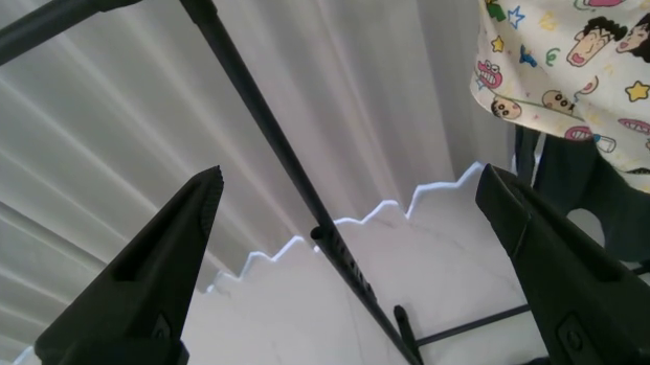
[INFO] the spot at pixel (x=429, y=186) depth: 56 inches
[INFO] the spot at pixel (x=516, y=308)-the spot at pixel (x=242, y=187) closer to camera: The spot at pixel (x=516, y=308)
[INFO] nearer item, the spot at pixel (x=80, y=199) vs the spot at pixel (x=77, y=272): The spot at pixel (x=80, y=199)
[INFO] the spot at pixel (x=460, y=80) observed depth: 43 inches
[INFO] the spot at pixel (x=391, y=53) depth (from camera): 40 inches
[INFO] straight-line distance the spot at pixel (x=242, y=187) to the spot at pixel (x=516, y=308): 39 inches
